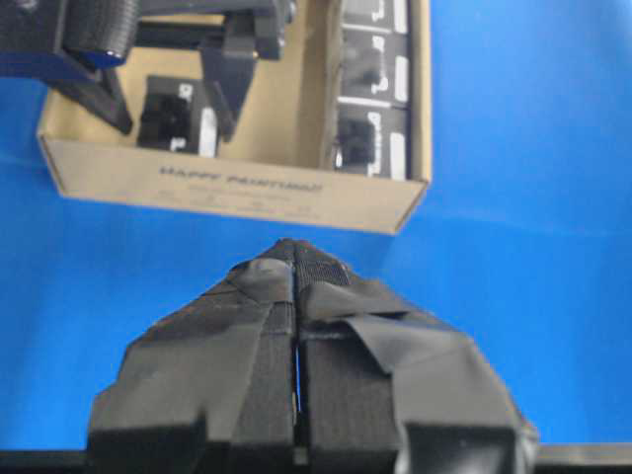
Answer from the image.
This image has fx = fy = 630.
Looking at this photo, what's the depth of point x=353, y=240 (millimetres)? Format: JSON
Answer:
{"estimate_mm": 433}
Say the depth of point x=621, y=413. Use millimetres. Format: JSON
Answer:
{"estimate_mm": 412}
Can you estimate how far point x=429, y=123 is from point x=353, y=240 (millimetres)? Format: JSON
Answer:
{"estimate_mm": 93}
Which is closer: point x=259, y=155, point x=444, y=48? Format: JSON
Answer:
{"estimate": "point x=259, y=155"}
